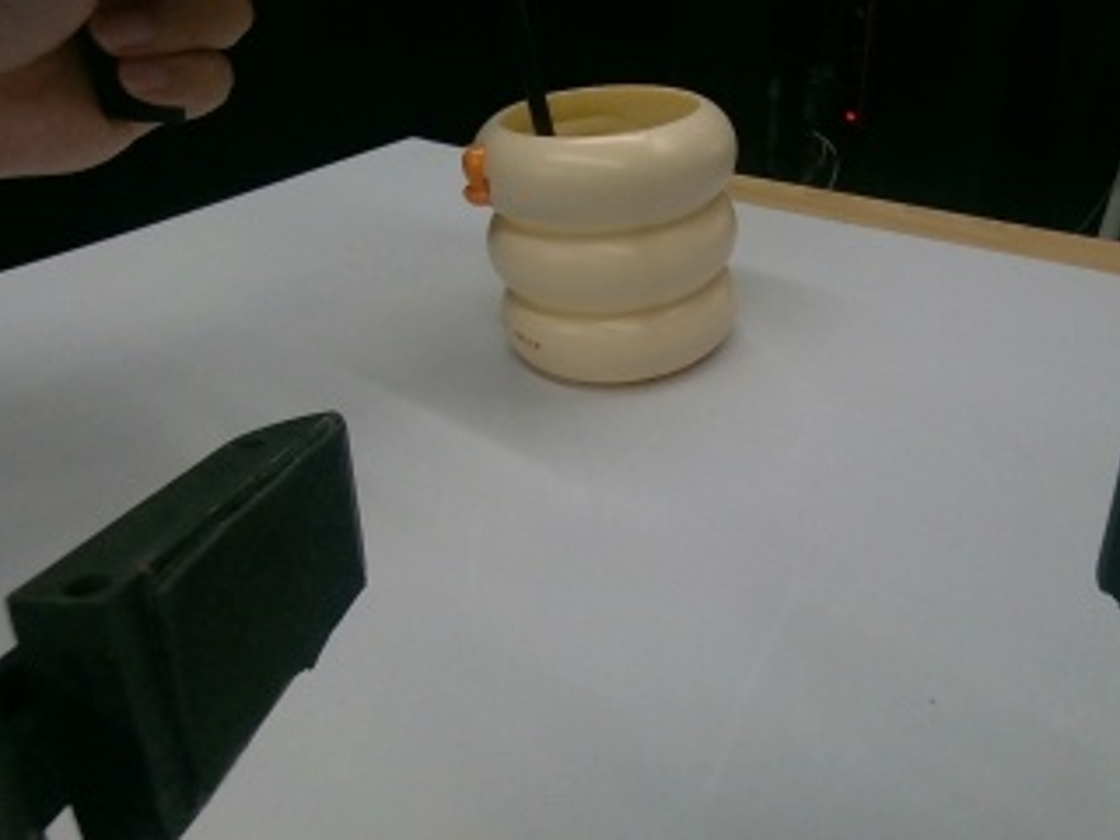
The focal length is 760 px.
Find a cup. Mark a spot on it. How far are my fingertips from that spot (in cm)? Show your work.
Where the fingertips would meet: at (727, 463), depth ≈ 11.2 cm
Cup: at (603, 194), depth ≈ 25.9 cm
Ahead = object depth - fingertip depth = 25.9 - 11.2 = 14.7 cm
Right of the fingertips ≈ -3.1 cm
Down from the fingertips ≈ -8.3 cm
Distance = √(ahead² + right² + down²) = √(14.7² + (-3.1)² + (-8.3)²) = 17.2 cm
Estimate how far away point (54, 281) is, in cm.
42.7
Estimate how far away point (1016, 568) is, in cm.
22.2
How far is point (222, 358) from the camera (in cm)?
34.8
